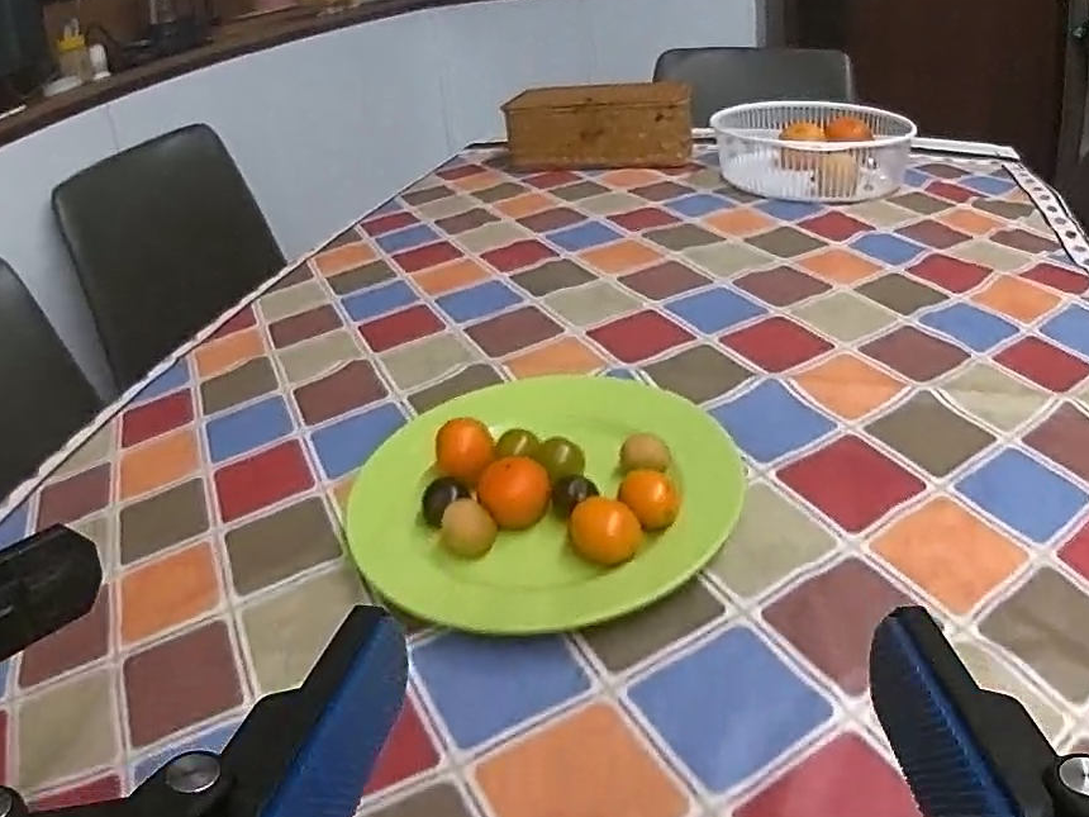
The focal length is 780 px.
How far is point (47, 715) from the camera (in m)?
0.300
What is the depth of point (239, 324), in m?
0.692
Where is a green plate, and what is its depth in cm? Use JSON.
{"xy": [532, 583], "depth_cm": 38.0}
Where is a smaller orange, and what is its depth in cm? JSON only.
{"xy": [651, 498], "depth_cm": 39.6}
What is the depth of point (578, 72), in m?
1.974
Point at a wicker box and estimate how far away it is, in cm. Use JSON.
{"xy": [588, 126], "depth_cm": 101.2}
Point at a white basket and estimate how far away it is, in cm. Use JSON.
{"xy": [805, 171], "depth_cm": 84.3}
